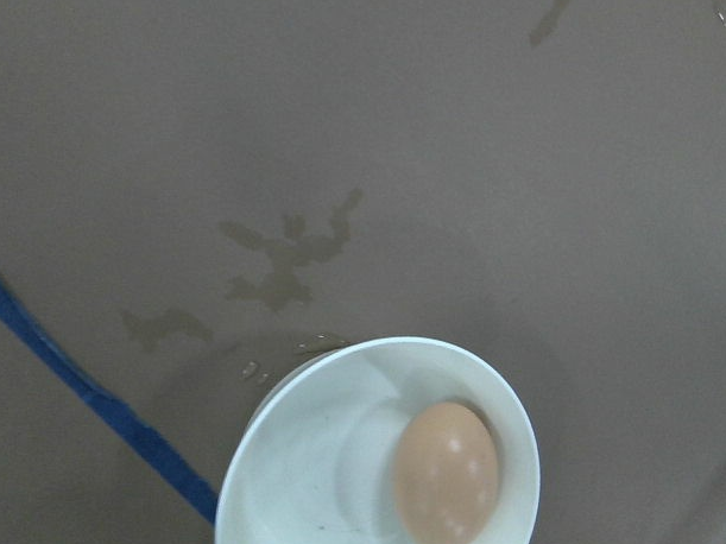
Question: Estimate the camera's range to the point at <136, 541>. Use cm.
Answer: 20.7

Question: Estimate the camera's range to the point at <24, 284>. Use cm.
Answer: 19.2

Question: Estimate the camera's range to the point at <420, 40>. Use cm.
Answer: 23.9

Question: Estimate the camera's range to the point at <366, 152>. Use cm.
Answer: 23.4

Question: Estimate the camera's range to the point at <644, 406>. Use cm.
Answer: 29.4

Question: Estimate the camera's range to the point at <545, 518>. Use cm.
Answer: 27.5

